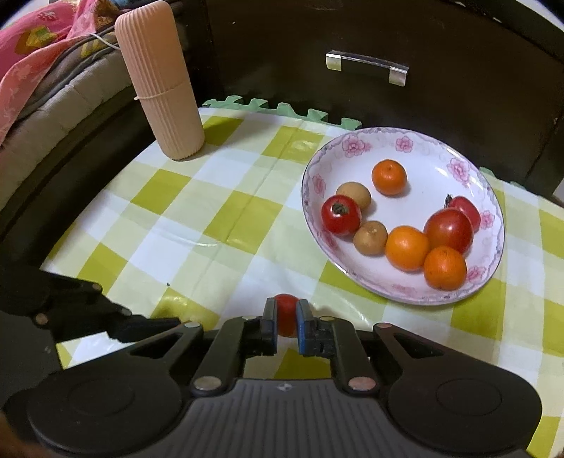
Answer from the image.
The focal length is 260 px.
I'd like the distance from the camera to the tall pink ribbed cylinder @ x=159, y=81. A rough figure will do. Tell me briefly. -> Depth: 19 cm.
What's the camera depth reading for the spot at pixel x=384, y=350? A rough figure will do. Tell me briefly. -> I'd say 8 cm.
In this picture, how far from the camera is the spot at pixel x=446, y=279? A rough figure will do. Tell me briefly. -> Estimated at 15 cm.
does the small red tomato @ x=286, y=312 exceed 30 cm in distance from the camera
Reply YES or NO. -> NO
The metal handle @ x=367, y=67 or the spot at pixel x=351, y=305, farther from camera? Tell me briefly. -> The metal handle @ x=367, y=67 is farther.
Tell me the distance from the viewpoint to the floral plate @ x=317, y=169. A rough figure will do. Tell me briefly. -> About 22 cm.
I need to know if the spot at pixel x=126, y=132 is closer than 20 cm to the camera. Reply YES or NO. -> NO
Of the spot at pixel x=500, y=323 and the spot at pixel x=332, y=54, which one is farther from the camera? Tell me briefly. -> The spot at pixel x=332, y=54, by depth.
